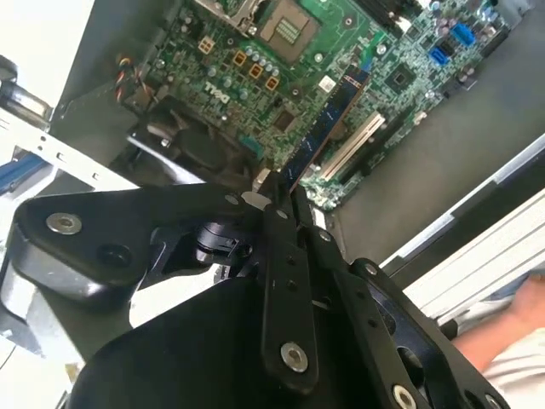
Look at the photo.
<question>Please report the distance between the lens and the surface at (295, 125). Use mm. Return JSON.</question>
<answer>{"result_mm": 348}</answer>
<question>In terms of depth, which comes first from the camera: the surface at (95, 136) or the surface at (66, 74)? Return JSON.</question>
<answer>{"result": "surface at (66, 74)"}</answer>
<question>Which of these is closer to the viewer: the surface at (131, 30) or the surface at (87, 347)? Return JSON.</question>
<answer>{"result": "surface at (87, 347)"}</answer>
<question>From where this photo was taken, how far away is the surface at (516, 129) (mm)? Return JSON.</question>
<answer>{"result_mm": 241}</answer>
